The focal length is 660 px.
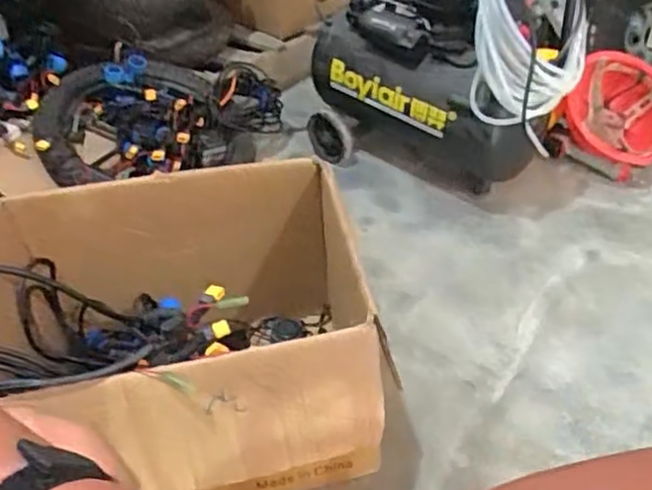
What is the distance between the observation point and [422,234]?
1207mm

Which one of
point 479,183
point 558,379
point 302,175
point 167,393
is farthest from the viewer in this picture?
point 479,183

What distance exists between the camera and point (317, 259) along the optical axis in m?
0.991

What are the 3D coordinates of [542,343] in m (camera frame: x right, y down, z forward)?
(0.342, 0.155, 0.985)

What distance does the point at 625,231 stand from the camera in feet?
3.893

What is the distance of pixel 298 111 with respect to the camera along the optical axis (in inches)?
61.56

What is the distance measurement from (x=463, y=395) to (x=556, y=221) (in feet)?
1.444

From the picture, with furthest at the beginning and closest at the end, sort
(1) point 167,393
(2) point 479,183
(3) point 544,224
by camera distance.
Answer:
(2) point 479,183
(3) point 544,224
(1) point 167,393

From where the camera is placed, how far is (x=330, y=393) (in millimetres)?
677

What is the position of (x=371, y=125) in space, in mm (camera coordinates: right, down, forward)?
(101, -238, 1353)

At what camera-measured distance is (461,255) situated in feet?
3.732

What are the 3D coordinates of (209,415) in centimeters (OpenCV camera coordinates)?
(-11.0, 16.9, 66.2)

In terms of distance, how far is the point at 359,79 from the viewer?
4.167 ft

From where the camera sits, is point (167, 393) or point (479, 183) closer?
point (167, 393)

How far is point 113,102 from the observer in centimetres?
125.1

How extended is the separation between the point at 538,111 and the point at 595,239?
0.907 ft

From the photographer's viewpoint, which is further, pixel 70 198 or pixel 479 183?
pixel 479 183

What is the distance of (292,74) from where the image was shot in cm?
159.6

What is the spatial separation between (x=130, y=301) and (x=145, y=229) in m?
0.114

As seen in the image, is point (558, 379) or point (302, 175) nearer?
point (302, 175)

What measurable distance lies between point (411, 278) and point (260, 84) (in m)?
0.559

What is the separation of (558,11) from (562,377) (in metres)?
0.631

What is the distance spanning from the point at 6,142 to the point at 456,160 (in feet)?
2.615
